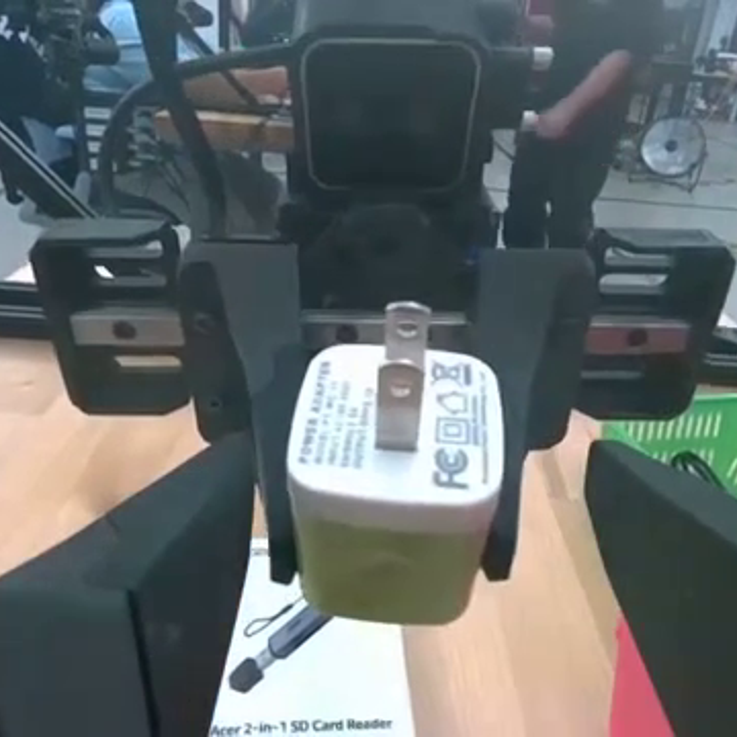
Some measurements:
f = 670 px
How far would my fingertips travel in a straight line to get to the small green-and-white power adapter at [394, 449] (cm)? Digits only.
1.3
